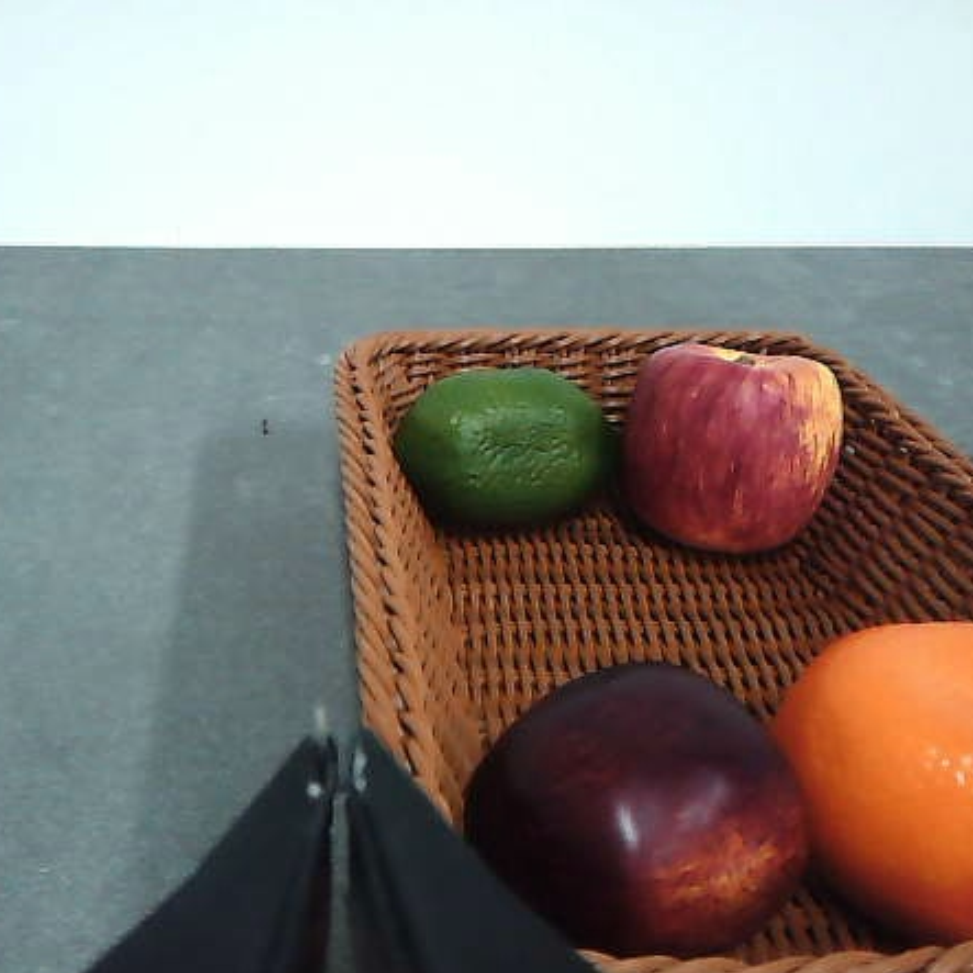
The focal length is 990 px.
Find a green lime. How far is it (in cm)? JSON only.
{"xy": [504, 442], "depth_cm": 34.6}
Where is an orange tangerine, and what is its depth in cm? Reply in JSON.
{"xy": [912, 776], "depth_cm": 20.5}
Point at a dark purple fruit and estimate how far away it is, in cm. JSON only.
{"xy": [640, 804], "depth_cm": 19.2}
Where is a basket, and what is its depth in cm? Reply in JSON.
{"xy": [583, 611], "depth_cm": 33.6}
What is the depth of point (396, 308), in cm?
61.8
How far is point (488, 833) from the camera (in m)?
0.21
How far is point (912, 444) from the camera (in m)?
0.33
